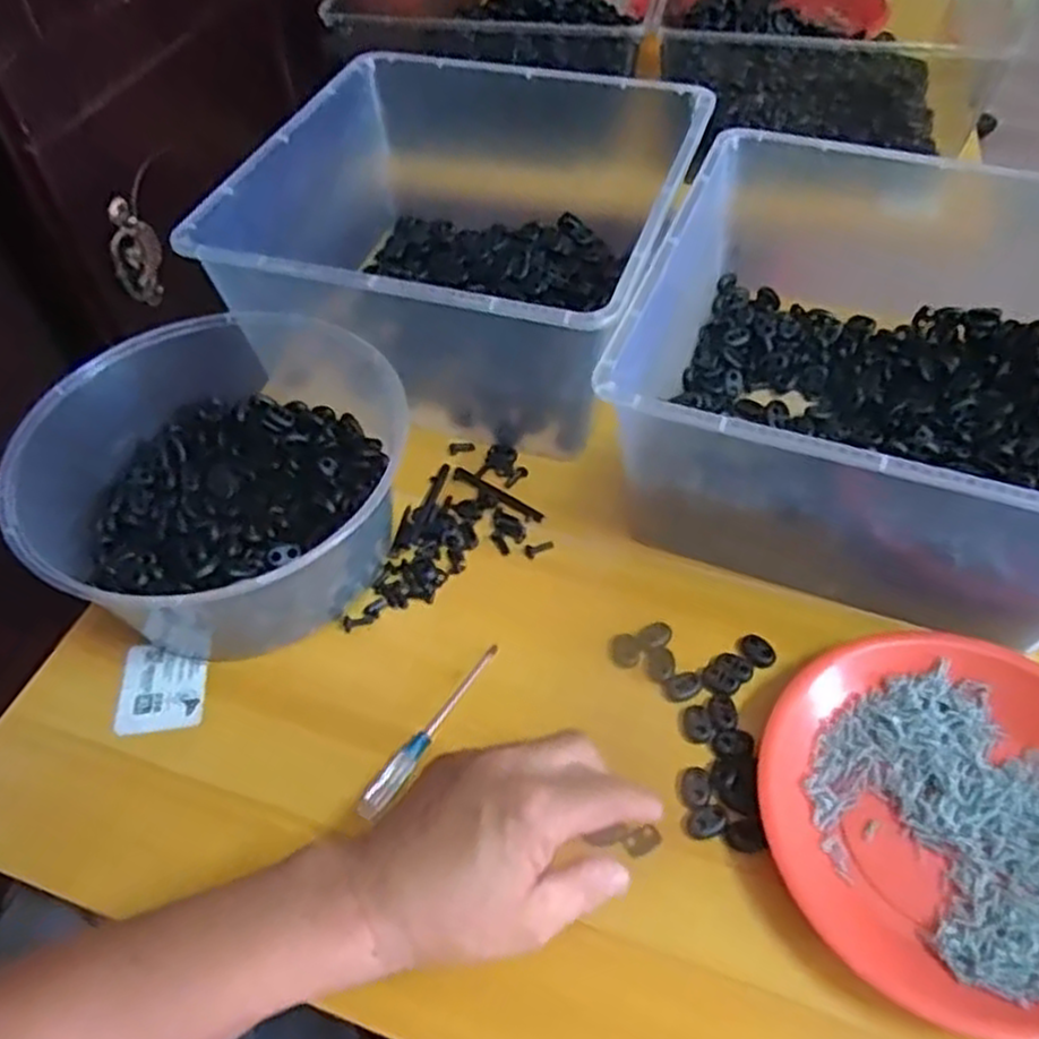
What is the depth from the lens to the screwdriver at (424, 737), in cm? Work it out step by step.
Edge pixels: (497, 647), (361, 816)
Real span across the line of sight ≈ 12.1 cm
Span in pixels = sqrt((497 - 361)^2 + (816 - 647)^2) = 217 px
Focal length ≈ 860 px
Distance from the camera = focal length * real span / span in pixels = 860 * 12.1 / 217 = 48.0 cm
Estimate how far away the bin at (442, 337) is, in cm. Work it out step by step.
Edge pixels: (171, 234), (594, 398)
Real span across the line of sight ≈ 35.0 cm
Span in pixels = sqrt((594 - 171)^2 + (398 - 234)^2) = 454 px
Distance from the camera = focal length * real span / span in pixels = 860 * 35.0 / 454 = 66.3 cm
